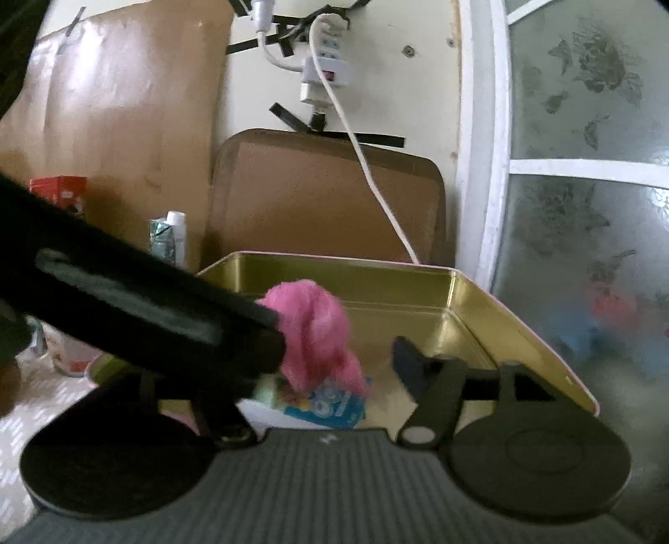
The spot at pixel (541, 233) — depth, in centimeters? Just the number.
34.4
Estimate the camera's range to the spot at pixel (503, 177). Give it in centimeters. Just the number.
41.5
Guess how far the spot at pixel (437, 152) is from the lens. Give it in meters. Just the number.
0.484
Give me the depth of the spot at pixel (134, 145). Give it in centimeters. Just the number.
42.8
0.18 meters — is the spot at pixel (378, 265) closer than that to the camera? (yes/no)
No
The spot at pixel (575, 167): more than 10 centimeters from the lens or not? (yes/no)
Yes
